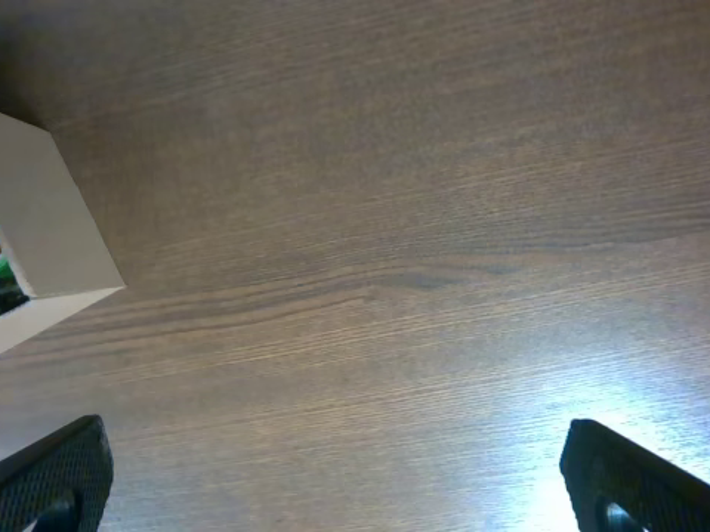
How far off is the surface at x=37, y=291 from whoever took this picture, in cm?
I'd estimate 26.8 cm.
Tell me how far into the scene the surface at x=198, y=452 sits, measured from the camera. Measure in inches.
Around 14.2 in.
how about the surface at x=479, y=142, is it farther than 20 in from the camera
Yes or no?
no
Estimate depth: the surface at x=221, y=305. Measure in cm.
Roughly 35.8 cm from the viewpoint.
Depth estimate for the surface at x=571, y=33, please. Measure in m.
0.344 m from the camera.
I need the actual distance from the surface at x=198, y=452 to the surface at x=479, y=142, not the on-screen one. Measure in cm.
Just about 31.1 cm.
